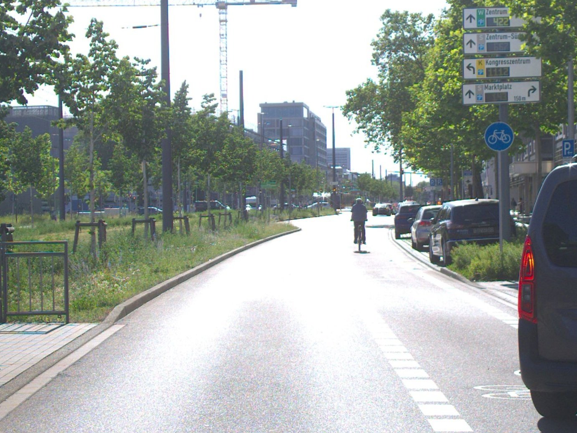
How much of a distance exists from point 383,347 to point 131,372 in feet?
10.7

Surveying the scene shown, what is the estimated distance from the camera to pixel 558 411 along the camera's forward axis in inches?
369

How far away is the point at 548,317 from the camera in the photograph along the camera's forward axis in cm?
917

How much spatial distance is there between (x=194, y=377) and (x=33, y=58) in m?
8.95

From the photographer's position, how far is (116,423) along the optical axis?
9.54 metres

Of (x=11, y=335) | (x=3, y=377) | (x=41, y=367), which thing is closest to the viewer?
(x=3, y=377)

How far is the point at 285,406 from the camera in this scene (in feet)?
34.3

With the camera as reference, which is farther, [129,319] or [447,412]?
[129,319]

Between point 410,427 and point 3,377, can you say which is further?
point 3,377

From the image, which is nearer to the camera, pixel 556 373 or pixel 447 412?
pixel 556 373

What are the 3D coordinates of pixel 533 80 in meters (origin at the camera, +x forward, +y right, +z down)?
(32.32, 5.53, -3.06)

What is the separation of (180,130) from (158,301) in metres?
24.9

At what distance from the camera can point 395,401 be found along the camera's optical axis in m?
10.6

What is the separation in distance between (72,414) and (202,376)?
6.96 ft

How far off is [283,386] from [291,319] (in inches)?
261

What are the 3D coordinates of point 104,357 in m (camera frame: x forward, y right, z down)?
(13.43, -1.73, 1.32)

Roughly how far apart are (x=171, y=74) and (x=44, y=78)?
1999cm

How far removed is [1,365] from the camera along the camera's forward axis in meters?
12.5

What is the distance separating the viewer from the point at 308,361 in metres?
13.2

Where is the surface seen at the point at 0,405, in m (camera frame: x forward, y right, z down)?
(10.21, -2.06, 1.34)

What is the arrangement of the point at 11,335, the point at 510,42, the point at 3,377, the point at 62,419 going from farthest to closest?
the point at 510,42, the point at 11,335, the point at 3,377, the point at 62,419

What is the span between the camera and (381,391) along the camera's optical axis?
11.3 metres

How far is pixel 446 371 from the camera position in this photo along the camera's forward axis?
12.5 metres
